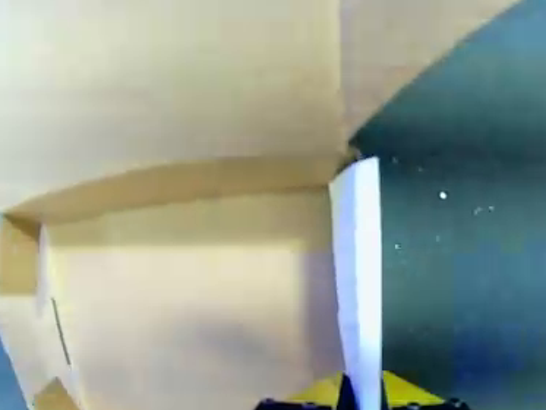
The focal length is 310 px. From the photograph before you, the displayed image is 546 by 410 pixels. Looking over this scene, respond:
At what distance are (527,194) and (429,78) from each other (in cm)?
5.9

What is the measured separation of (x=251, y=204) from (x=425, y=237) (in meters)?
0.066

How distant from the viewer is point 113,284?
14.0 cm

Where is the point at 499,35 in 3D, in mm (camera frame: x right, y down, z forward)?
(88, -80, 91)

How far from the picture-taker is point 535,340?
80mm

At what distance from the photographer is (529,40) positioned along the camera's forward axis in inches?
3.40

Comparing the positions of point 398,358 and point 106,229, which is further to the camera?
point 106,229

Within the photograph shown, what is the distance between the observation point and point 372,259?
6.8 centimetres

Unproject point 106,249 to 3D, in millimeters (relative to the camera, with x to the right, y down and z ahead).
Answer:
(-89, 18, 142)

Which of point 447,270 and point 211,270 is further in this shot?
point 211,270

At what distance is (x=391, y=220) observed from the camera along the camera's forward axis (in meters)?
0.102

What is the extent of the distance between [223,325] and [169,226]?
48mm

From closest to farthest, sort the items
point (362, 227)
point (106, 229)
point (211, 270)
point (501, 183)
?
point (362, 227)
point (501, 183)
point (211, 270)
point (106, 229)

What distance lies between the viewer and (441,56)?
0.323ft

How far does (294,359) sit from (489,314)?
3.11 inches

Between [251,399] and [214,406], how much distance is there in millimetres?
22

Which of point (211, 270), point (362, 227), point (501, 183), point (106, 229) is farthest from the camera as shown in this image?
point (106, 229)

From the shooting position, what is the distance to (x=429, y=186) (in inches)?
3.87

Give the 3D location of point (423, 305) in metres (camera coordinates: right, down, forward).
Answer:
(0.054, 0.036, 0.097)

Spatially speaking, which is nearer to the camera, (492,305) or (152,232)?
(492,305)

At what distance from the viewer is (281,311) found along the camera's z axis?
112 millimetres

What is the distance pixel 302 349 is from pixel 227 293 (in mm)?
37

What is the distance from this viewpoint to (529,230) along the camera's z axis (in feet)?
0.279
